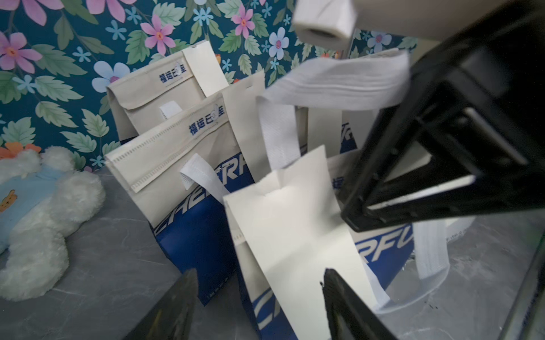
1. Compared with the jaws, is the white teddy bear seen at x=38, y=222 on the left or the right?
left
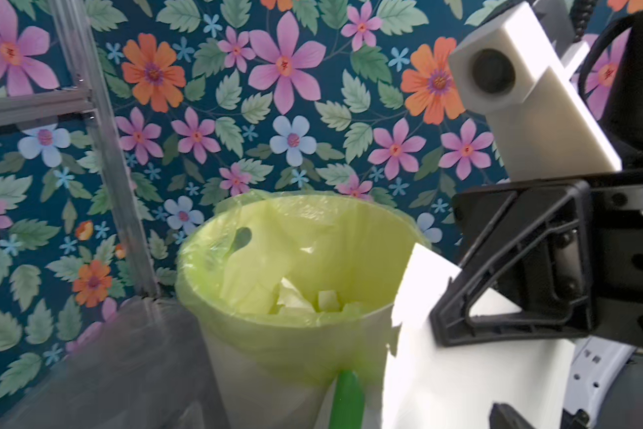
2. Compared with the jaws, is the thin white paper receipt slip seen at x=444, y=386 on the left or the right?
right
